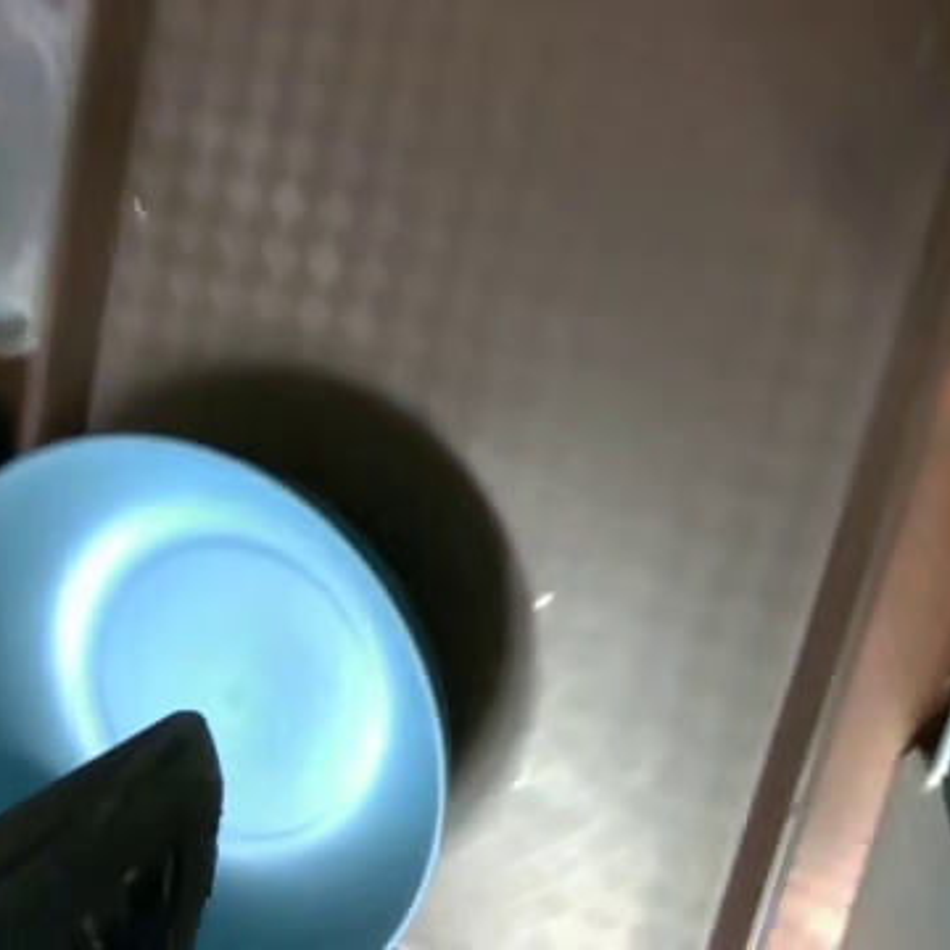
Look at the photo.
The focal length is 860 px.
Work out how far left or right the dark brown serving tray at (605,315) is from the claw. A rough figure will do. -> The side-to-side move that centers the gripper on the dark brown serving tray at (605,315) is 1 centimeter right.
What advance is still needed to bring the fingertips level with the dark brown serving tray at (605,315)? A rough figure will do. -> The gripper's remaining advance to be level with the dark brown serving tray at (605,315) is 21 centimeters.
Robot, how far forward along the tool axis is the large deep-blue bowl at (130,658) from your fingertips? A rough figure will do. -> Along the tool axis, the large deep-blue bowl at (130,658) sits beyond the tool tip by 19 centimeters.
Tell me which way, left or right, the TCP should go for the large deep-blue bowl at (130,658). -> Aligning the TCP with the large deep-blue bowl at (130,658) requires a shift to the left.
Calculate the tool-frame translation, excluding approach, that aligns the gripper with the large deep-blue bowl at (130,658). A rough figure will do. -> To center the large deep-blue bowl at (130,658) on the tool axis, the gripper moves 17 centimeters left and 13 centimeters down.
